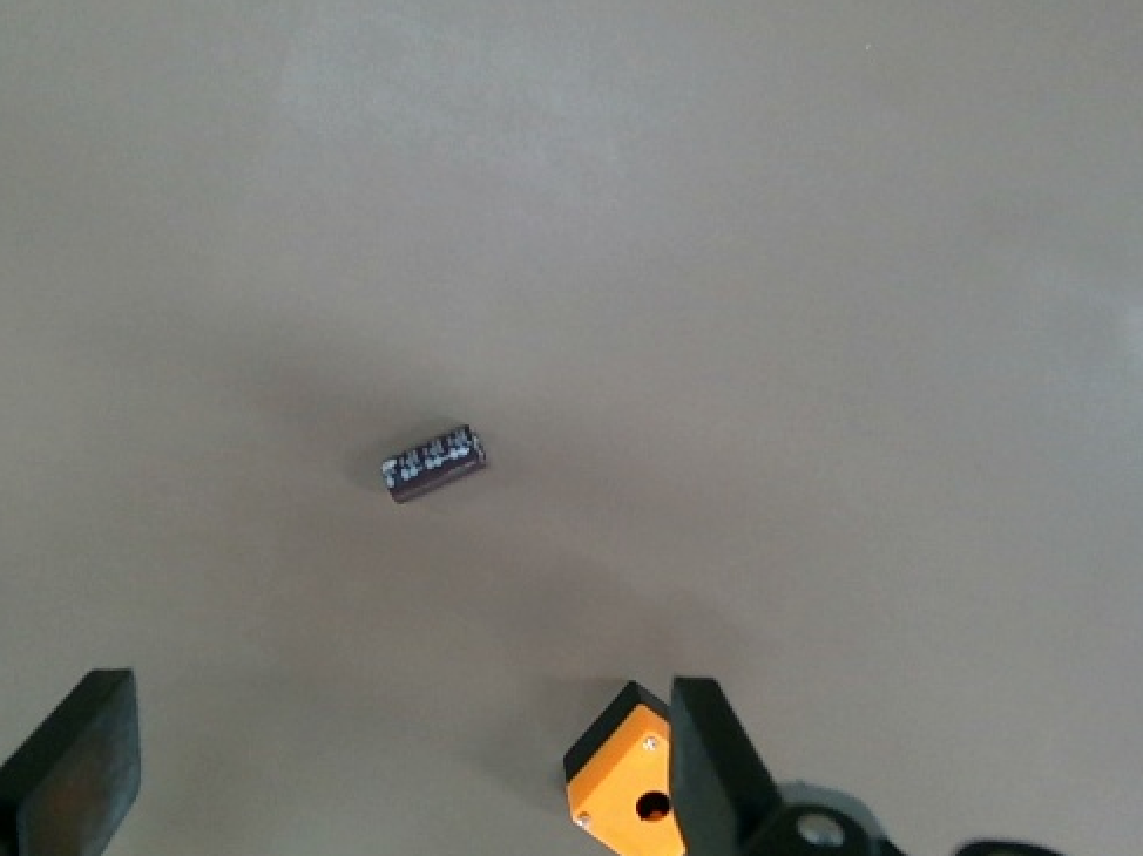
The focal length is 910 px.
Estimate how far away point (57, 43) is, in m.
0.547
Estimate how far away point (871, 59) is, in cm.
54.8
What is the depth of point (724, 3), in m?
0.543
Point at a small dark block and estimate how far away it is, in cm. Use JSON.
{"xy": [454, 453], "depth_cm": 56.4}
